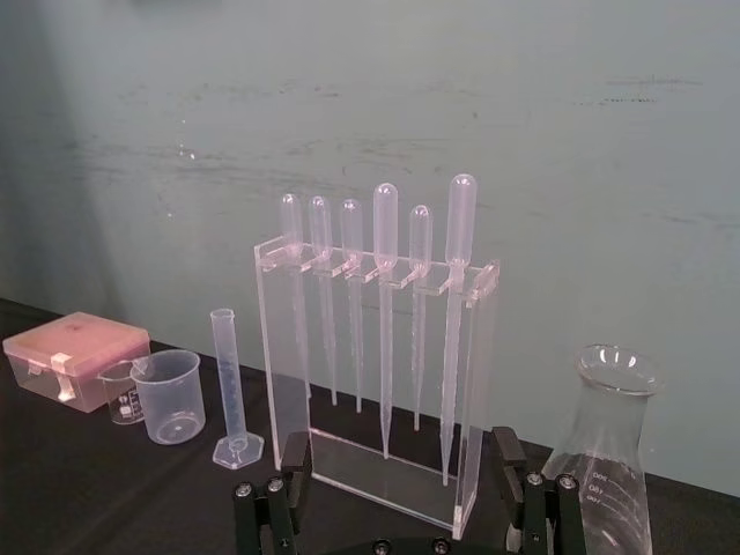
What is the distance between the camera and pixel 302,426? Use a full sentence.
Answer:
Relative to the camera, pixel 302,426 sits at a depth of 389 mm.
Looking at this photo, is pixel 542,242 or pixel 4,439 farther from where the picture was taken? Use a full sentence.
Answer:
Of pixel 542,242 and pixel 4,439, the one farther from the camera is pixel 542,242.
Give me the direct distance from pixel 542,242 to pixel 302,426. Use a full sentence.
Answer:
The distance from pixel 542,242 to pixel 302,426 is 382 mm.
